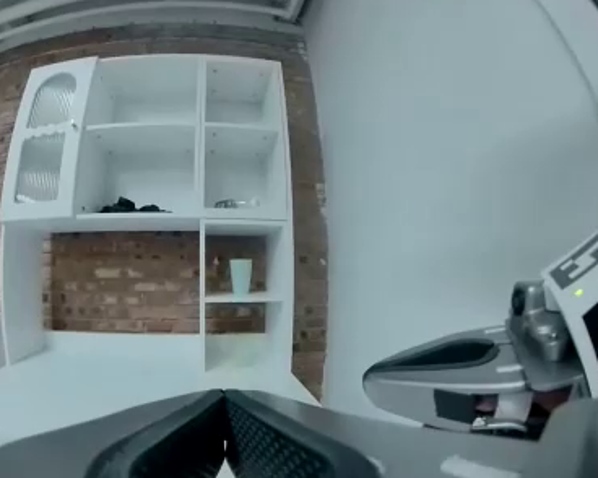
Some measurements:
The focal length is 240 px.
closer to viewer point (33, 189) vs point (213, 264): point (33, 189)
Euclidean point (33, 189)–point (303, 135): 1.25 meters
extra camera distance point (231, 178) compared to point (10, 194): 0.57 meters
point (303, 135) vs point (125, 137) closest: point (125, 137)
depth at point (381, 187): 0.96 meters
point (10, 194) / point (213, 264) distance: 0.85 meters
